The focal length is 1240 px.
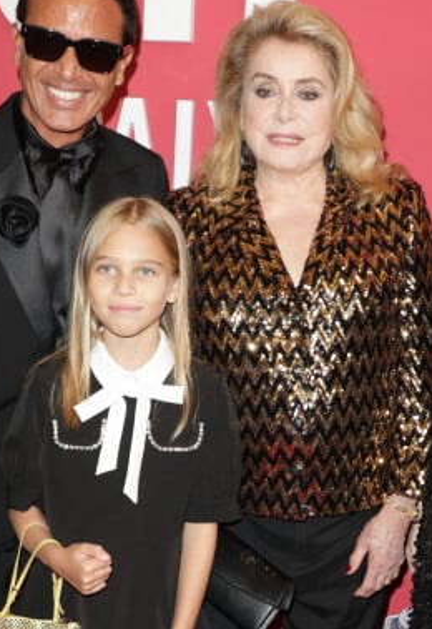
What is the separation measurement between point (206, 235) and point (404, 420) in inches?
23.7

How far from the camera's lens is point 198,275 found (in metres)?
2.70

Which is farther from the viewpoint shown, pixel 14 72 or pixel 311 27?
pixel 14 72

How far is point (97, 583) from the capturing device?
241cm

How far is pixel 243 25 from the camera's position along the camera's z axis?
2811mm

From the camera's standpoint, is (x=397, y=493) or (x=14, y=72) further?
(x=14, y=72)

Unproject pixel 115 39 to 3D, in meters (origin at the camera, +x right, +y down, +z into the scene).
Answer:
(-0.21, -0.58, 2.74)

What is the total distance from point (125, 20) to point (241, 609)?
4.24 feet

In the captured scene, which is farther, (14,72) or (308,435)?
(14,72)

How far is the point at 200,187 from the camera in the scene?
9.30 ft

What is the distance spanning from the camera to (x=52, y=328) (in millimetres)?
2707

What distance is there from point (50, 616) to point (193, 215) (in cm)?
92

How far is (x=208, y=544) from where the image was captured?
8.33ft

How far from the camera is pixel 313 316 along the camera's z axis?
8.71ft

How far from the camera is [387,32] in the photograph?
3223mm

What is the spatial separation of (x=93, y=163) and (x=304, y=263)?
51 centimetres

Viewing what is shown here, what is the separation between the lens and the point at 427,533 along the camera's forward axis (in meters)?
2.62

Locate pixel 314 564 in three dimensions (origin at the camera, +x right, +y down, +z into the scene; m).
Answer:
(0.22, 0.56, 2.75)

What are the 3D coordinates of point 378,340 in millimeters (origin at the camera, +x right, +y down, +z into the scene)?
(353, 56, 2714)

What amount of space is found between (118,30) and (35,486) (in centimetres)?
99

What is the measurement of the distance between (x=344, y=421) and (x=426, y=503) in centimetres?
25
